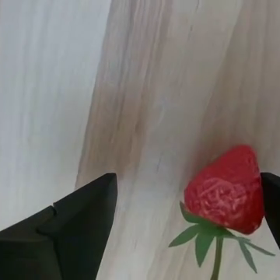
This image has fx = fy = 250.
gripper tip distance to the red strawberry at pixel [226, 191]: 2.3 cm.
